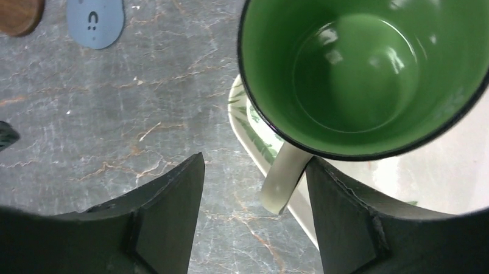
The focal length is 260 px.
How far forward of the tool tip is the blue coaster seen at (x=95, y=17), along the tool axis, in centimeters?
19.7 centimeters
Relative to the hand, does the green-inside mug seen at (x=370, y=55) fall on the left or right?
right
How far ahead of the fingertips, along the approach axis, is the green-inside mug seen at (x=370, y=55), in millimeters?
51 millimeters
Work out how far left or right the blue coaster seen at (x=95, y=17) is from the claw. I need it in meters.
left by 0.177 meters
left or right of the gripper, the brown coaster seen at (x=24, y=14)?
left
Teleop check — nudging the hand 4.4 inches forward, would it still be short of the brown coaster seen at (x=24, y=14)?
yes
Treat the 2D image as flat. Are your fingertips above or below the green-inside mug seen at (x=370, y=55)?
below
